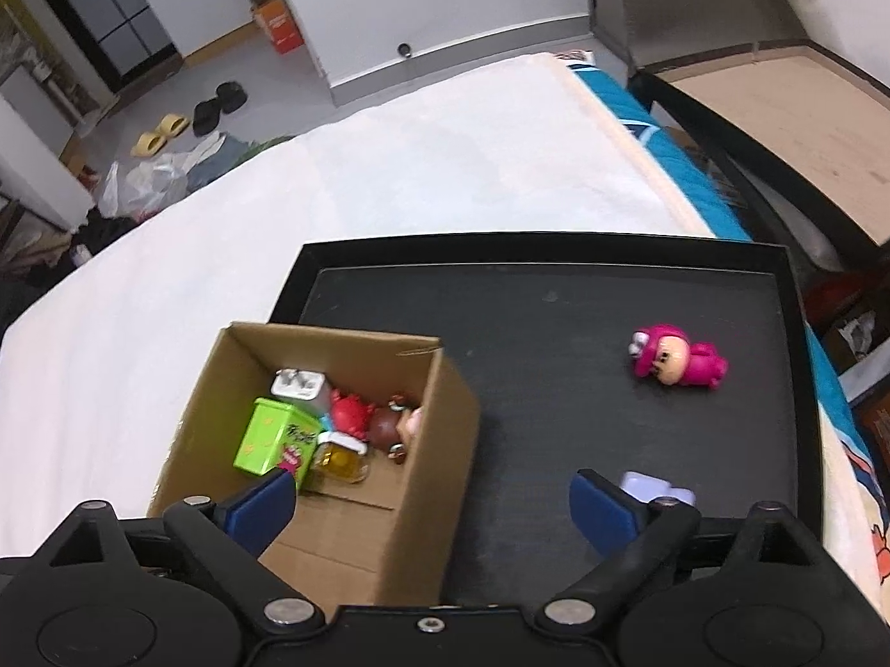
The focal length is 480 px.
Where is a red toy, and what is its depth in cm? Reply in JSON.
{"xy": [351, 417], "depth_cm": 30.1}
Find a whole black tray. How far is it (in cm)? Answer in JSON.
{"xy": [536, 316], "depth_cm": 33.9}
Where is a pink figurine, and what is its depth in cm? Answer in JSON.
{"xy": [661, 351], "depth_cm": 27.0}
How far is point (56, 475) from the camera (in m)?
0.399
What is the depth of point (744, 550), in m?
0.066
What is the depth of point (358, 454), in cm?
29.7
